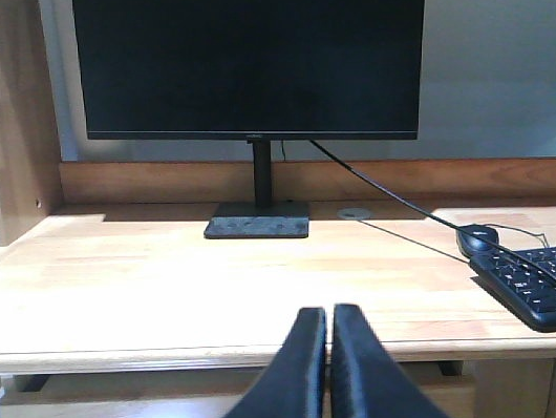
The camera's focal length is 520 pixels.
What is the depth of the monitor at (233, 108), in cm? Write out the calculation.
Actual size ≈ 53.9 cm
Edge pixels: (84, 108), (418, 108)
Apparent size = 418 - 84 = 334 px
Distance = focal length × actual size / apparent size = 520 × 53.9 / 334 = 83.9 cm
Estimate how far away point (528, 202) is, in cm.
105.4
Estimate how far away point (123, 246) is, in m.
0.813
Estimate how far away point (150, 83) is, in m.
0.828
